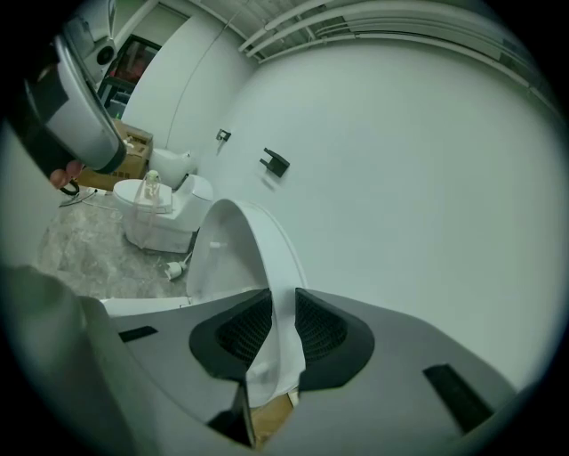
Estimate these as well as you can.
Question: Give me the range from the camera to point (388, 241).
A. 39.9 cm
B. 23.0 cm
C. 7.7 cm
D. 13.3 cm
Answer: A. 39.9 cm

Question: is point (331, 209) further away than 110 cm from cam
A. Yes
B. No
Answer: B. No

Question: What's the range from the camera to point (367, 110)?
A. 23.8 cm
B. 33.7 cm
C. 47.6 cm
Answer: C. 47.6 cm

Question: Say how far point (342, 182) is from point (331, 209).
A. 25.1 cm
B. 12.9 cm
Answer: B. 12.9 cm

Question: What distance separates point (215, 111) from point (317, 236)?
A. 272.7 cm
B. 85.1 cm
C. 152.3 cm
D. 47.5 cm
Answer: A. 272.7 cm

